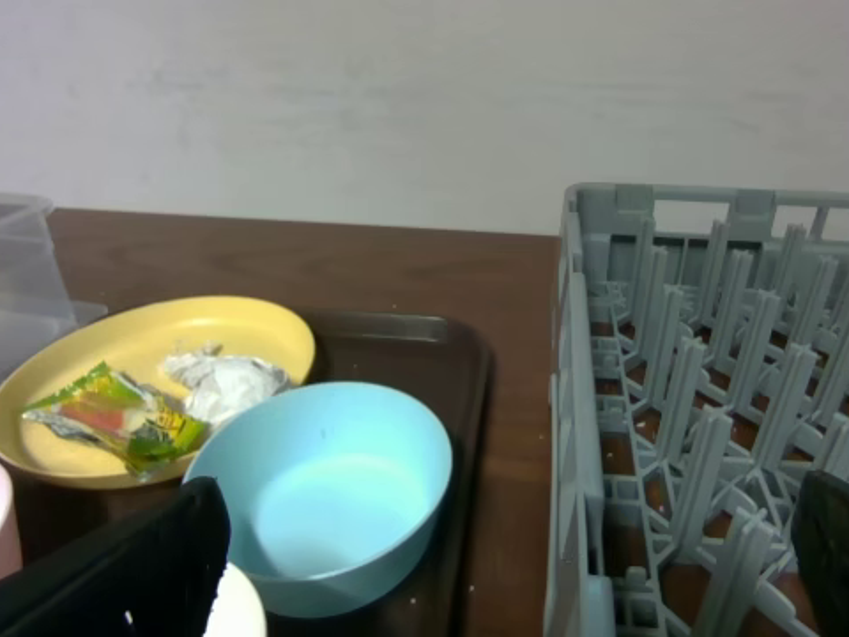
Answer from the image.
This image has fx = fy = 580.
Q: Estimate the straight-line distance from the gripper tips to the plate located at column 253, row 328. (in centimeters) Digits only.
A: 37.9
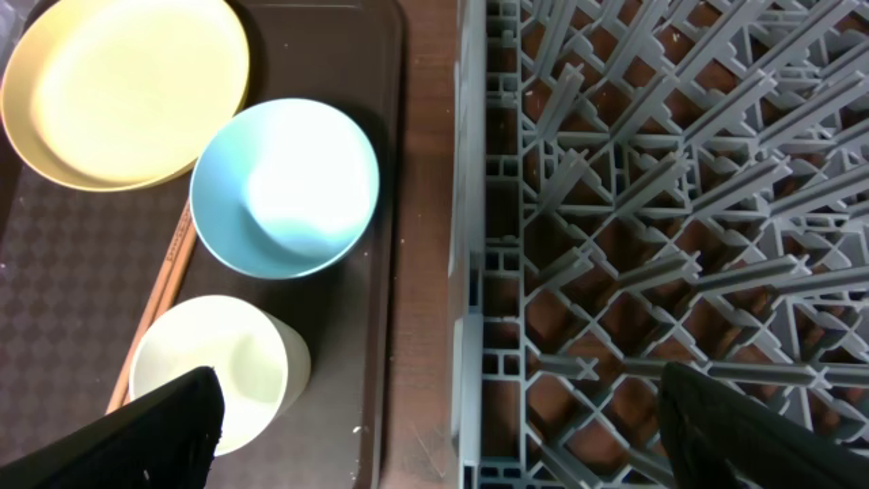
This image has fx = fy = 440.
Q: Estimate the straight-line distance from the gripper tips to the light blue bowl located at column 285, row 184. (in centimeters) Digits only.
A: 25.8
